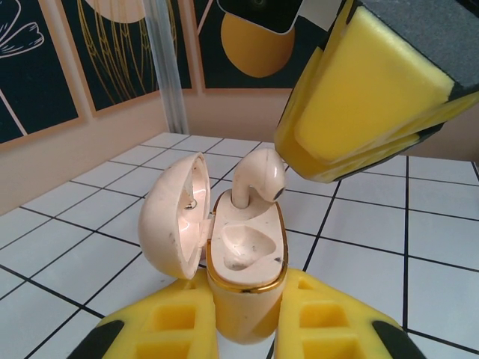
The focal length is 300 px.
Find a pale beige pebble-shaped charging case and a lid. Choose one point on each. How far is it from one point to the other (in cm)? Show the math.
Pale beige pebble-shaped charging case: pixel (245, 242), depth: about 8.7 cm
Lid: pixel (174, 221), depth: about 6.9 cm
Gap in the image plane: about 1.9 cm
Depth gap = 8.7 - 6.9 = 1.8 cm
Straight-line distance = sqrt(gap in the image plane^2 + depth gap^2) = sqrt(1.9^2 + 1.8^2) = 2.6 cm
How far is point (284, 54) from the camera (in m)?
0.646
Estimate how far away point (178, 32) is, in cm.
73.6
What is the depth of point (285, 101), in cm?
68.8
